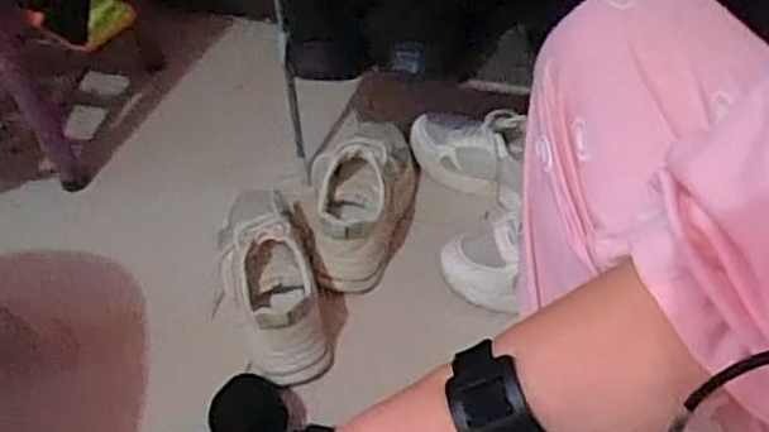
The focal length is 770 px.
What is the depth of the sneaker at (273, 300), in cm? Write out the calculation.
Opposite edges: (241, 191), (289, 386)
Actual size across the line of sight ~ 21.8 cm
Size in pixels = sqrt((289 - 241)**2 + (386 - 191)**2) = 201 px
Distance from the camera = focal length * actual size / size in pixels = 770 * 21.8 / 201 = 83.5 cm
